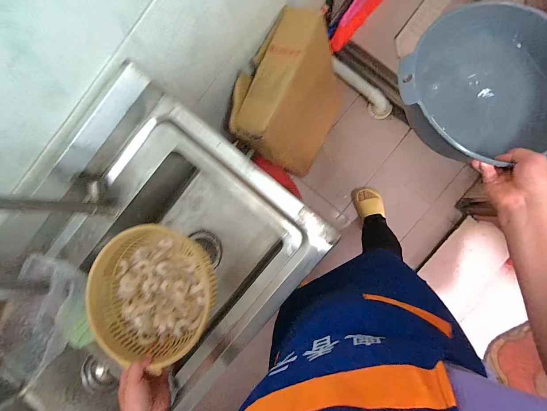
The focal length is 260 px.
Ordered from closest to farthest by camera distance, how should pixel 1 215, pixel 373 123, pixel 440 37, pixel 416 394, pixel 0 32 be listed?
pixel 416 394
pixel 0 32
pixel 440 37
pixel 1 215
pixel 373 123

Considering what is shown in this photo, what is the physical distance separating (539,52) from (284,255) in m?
0.535

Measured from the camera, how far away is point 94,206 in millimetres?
515

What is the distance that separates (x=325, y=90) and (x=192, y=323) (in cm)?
89.5

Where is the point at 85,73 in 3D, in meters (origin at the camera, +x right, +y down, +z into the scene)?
(-0.313, -0.220, 0.425)

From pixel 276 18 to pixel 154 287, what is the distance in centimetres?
84.1

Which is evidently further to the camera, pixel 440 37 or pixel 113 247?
pixel 113 247

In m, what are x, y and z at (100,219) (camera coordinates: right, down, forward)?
(-0.388, 0.032, 0.572)

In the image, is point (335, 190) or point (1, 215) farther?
point (335, 190)

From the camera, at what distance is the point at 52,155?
0.472m

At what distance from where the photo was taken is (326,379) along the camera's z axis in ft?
0.793

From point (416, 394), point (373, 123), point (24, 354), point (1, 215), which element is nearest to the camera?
point (416, 394)

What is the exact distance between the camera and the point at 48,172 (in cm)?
47.6

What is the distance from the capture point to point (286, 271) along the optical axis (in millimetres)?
520

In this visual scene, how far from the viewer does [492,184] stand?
0.385 meters

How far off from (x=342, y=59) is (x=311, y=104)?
539mm

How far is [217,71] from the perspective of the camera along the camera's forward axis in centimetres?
73.1

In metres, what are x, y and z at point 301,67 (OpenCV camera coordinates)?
(0.085, -0.420, 0.776)

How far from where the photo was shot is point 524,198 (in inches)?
13.34

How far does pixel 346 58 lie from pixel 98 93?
1.203 meters

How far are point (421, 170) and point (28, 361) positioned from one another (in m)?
1.594

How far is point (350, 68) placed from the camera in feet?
4.278
